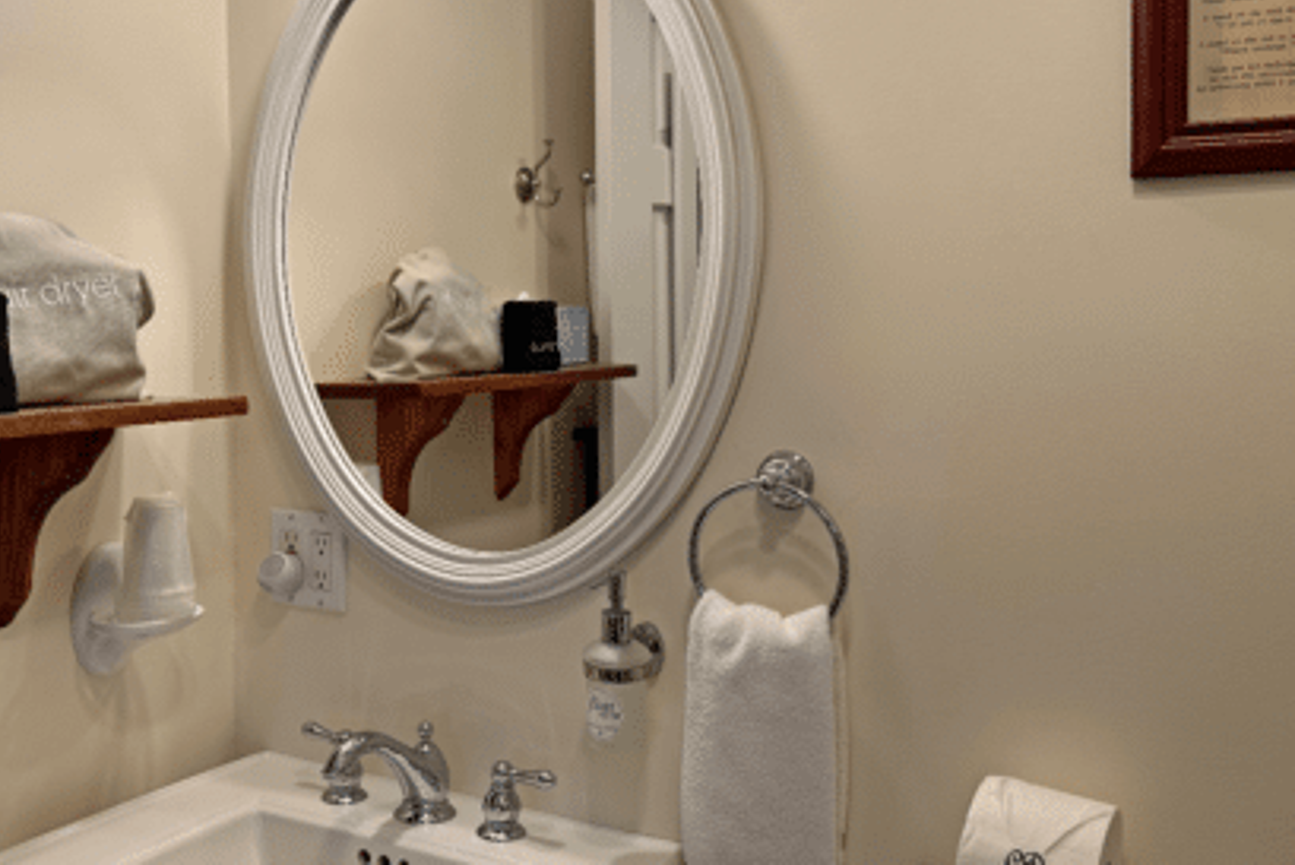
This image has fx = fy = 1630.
What depth does the camera see the chrome towel ring near (783, 495) at? No need to be exact.
=> approx. 168 cm
Camera distance of the soap dispenser near (619, 666)? No need to be exact.
=> approx. 169 cm
Which sits further from the lens, point (476, 14) or point (938, 407)?
=> point (476, 14)
Tell me the distance between the camera and point (422, 220). No need to be exact.
=> approx. 191 cm
